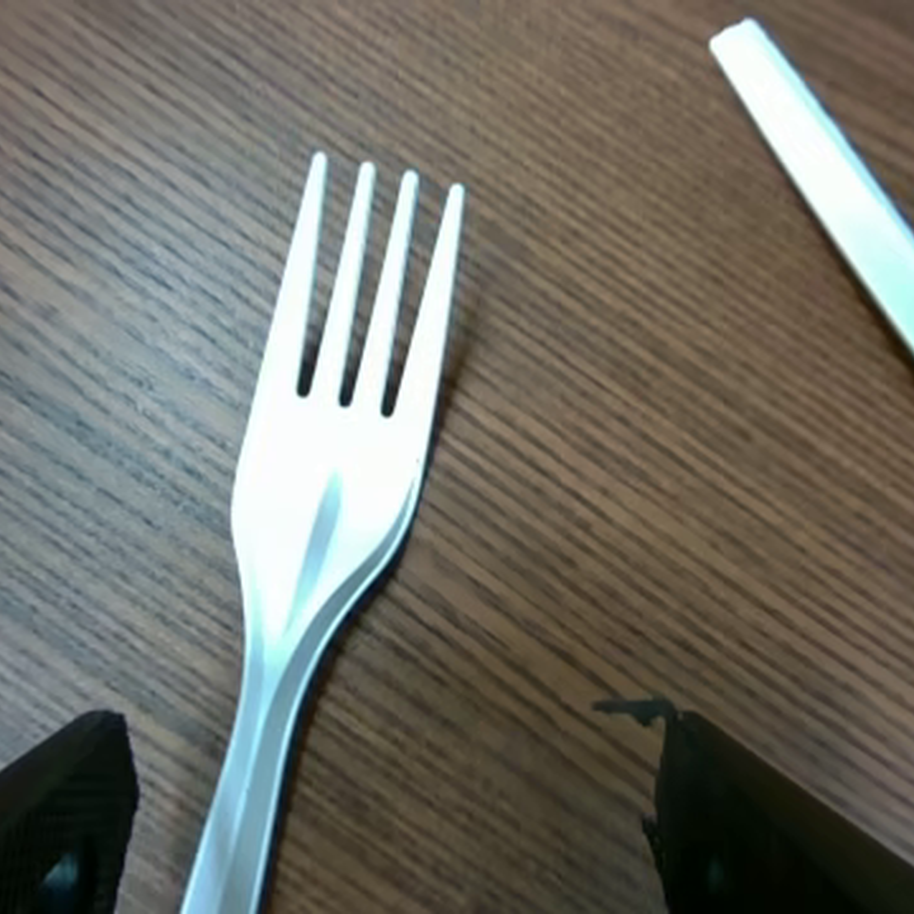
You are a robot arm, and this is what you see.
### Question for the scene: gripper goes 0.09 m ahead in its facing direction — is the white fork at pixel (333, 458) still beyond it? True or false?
False

